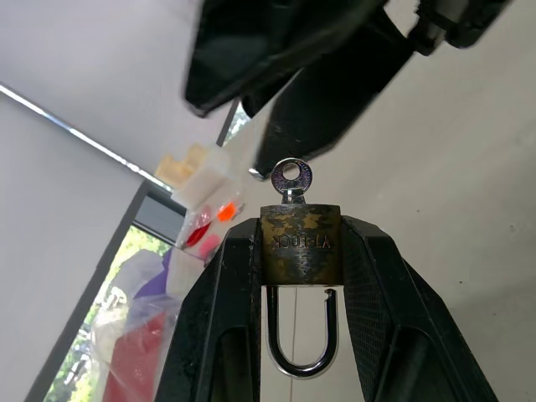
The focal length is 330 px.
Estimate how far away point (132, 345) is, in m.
0.34
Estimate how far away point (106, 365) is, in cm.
35.5
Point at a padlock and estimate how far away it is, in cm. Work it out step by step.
Position in the image: (300, 230)
Endpoints: (261, 223), (340, 221)
Size in the image = √((340 - 261)² + (223 - 221)²) = 79 px
Actual size ≈ 2.2 cm
Distance = focal length × actual size / size in the image = 330 × 2.2 / 79 = 9.2 cm
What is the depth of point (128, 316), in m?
0.36
